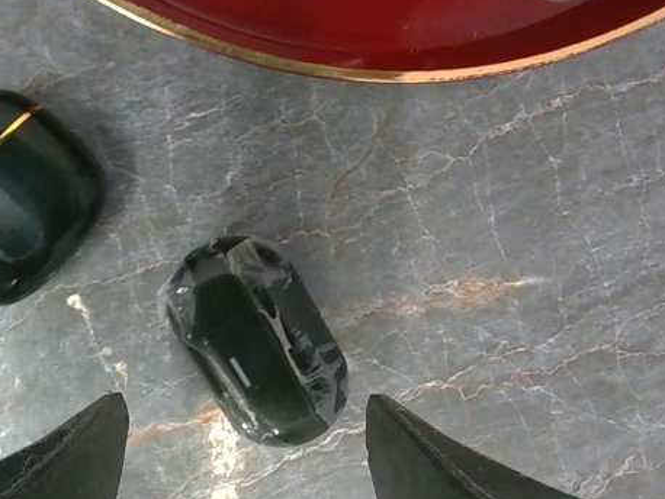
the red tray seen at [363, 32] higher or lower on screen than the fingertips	higher
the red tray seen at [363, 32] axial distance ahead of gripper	0.078 m
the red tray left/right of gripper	right
